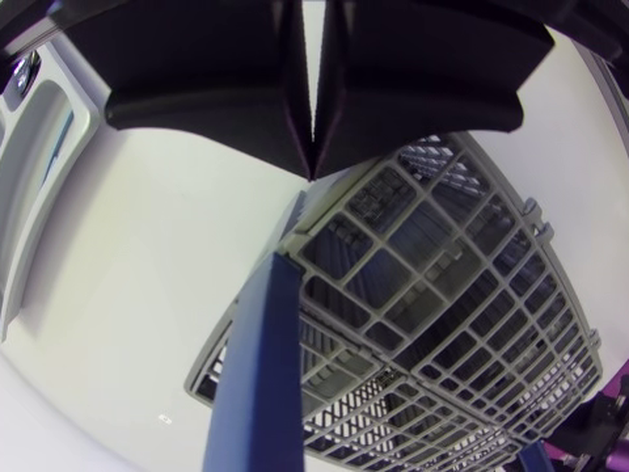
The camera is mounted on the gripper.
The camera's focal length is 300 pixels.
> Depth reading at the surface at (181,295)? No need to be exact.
~23 cm.
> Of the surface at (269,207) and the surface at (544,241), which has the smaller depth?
The surface at (544,241).
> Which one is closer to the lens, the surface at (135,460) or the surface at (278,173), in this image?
The surface at (278,173).
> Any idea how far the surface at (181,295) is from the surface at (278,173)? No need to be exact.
~13 cm.
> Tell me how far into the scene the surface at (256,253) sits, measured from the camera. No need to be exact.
~22 cm.
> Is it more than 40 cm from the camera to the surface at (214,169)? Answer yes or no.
No.
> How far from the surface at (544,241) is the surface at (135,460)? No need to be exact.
~65 cm.
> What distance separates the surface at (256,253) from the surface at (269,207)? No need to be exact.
~4 cm.
